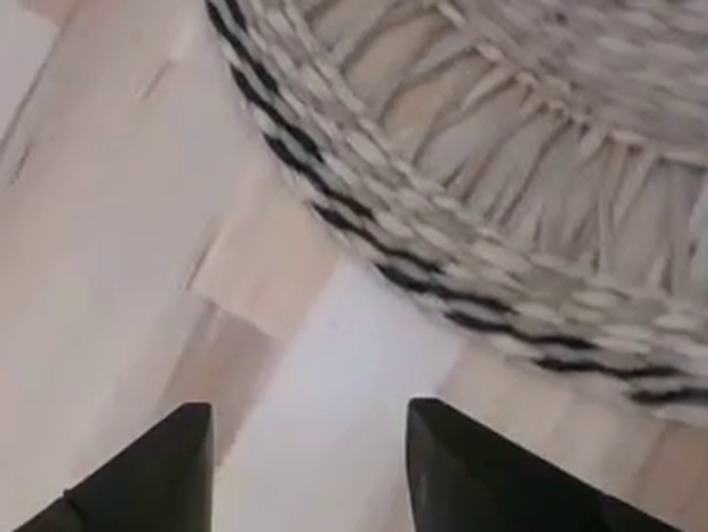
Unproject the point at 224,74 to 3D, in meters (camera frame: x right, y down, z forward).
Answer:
(-0.043, -0.062, 0.247)

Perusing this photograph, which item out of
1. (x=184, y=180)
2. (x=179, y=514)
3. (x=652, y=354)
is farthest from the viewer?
(x=184, y=180)

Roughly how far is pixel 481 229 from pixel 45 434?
0.500 feet

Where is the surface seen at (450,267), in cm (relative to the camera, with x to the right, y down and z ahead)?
(2.6, 0.1, 22.0)

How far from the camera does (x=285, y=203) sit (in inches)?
9.30

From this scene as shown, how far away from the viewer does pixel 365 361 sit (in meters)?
0.22

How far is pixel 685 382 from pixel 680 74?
0.08 m

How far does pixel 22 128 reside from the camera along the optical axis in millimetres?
260

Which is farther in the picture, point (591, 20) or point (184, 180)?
point (184, 180)

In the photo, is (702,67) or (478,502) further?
(702,67)

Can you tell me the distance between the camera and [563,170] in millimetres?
218

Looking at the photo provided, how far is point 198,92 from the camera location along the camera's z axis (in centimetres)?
24.8

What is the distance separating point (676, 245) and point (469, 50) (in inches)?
3.07

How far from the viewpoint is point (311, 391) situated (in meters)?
0.23

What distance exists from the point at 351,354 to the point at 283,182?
2.25 inches

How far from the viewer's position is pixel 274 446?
0.736 ft

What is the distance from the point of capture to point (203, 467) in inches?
3.55

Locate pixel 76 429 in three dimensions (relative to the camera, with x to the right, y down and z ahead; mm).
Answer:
(-91, 53, 237)

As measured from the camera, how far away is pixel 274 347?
0.752ft

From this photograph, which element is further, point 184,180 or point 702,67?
point 184,180

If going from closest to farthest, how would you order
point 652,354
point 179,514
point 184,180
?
point 179,514, point 652,354, point 184,180

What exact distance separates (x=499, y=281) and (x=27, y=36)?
18.7cm

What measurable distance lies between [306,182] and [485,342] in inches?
2.76
